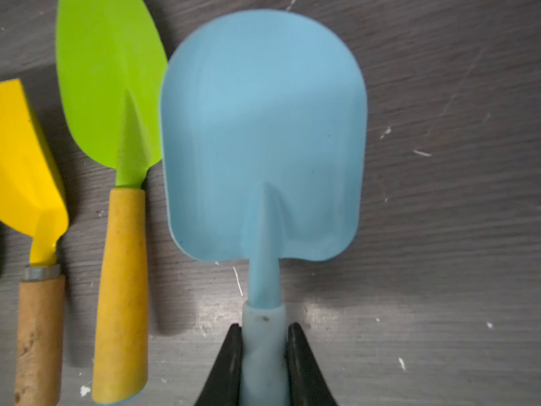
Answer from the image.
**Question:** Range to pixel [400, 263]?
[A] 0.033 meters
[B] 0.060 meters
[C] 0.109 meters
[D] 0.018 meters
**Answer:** C

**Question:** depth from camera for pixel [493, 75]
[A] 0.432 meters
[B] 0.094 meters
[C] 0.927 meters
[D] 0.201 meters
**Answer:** B

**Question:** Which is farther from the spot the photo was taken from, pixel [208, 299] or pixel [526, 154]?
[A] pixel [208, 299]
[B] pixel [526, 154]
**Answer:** A

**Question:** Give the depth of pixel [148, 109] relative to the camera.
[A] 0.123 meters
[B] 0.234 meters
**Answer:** A

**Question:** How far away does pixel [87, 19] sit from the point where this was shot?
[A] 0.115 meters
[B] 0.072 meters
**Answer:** A

